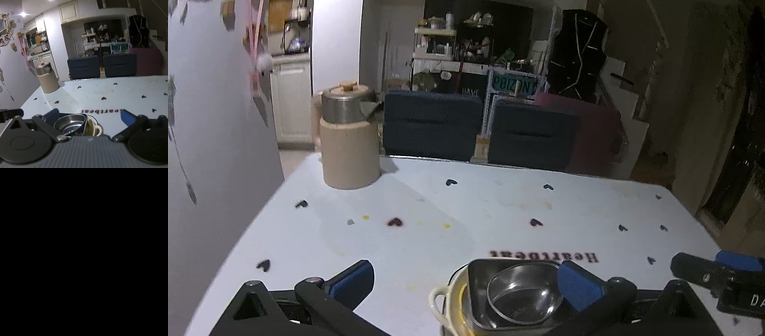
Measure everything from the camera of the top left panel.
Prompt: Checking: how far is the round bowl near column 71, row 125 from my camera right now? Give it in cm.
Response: Approximately 33.9 cm

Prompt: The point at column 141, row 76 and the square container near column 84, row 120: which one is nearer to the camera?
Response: The square container near column 84, row 120

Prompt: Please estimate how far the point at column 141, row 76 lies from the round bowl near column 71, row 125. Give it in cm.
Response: Approximately 63.8 cm

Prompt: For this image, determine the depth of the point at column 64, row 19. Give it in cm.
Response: Approximately 184.0 cm

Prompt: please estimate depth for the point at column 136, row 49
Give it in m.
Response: Approximately 1.672 m

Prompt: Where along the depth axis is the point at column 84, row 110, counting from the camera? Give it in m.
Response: Approximately 0.494 m

